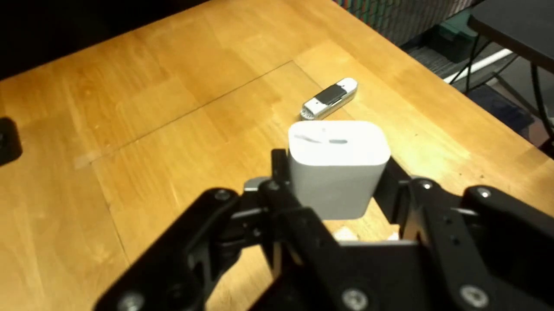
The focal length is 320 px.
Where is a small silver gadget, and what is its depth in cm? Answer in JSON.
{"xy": [331, 98], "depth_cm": 39.9}
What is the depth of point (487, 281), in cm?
7.6
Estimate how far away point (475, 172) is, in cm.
36.0
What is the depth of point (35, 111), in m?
0.446
